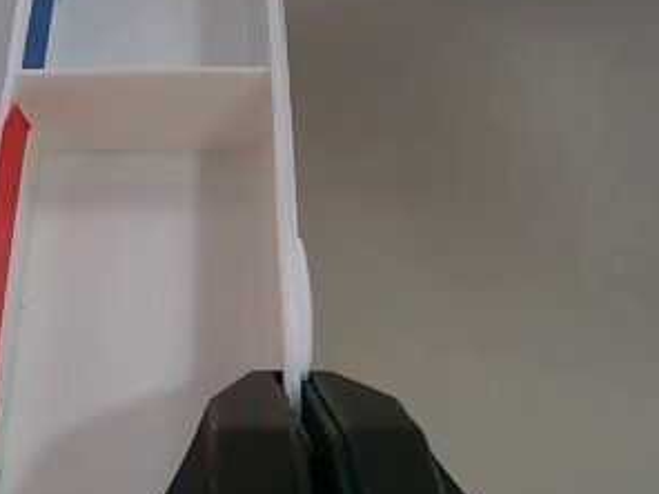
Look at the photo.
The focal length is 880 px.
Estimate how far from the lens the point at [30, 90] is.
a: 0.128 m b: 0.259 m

a

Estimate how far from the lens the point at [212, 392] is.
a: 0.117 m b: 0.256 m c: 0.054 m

a

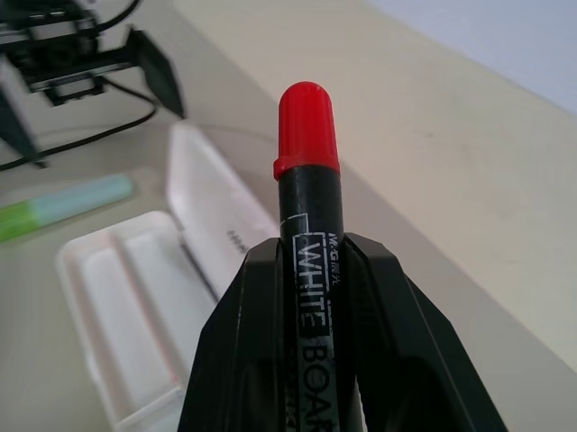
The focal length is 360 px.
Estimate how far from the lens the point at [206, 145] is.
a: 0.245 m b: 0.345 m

a

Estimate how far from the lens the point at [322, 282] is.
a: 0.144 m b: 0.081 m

b

